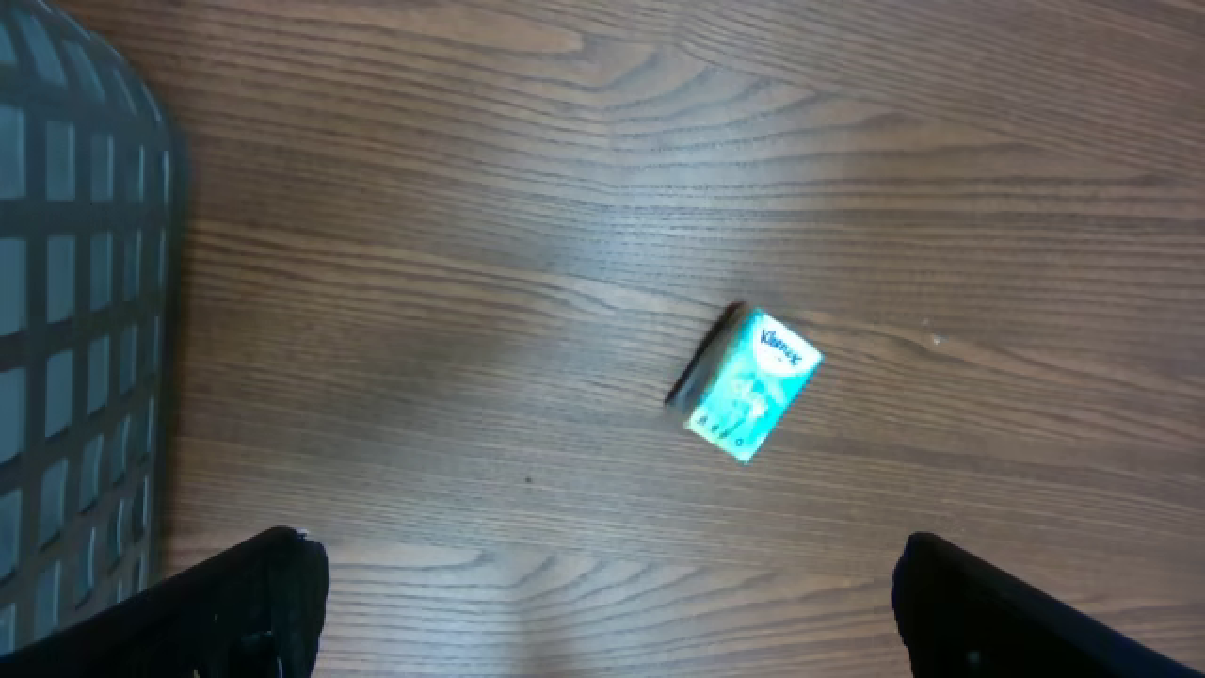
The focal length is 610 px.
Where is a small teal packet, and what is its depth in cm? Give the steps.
Location: (755, 366)
Edges: (703, 437), (784, 325)
Size in the image = sqrt((784 - 703)^2 + (437 - 325)^2) = 138 px
True size: about 7.3 cm
Distance from the camera = focal length * true size / size in the image = 610 * 7.3 / 138 = 32.3 cm
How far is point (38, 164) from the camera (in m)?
0.170
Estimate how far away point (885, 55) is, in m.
0.334
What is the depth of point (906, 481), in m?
0.386
